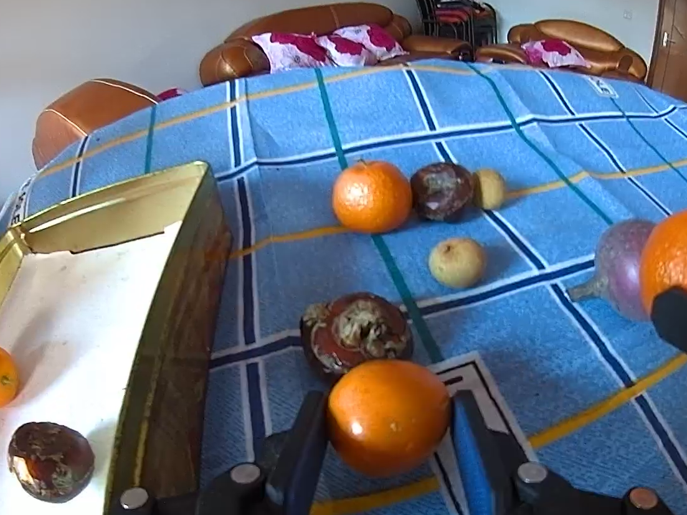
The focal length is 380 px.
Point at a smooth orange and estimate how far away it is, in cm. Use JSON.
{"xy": [387, 408], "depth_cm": 10.1}
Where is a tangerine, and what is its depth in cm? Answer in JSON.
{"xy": [370, 198], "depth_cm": 20.1}
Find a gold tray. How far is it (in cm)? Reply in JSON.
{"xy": [159, 431], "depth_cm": 10.3}
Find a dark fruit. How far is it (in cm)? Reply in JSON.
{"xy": [443, 187], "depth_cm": 21.9}
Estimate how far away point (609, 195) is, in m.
0.241
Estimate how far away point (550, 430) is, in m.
0.133
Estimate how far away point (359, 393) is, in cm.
10.4
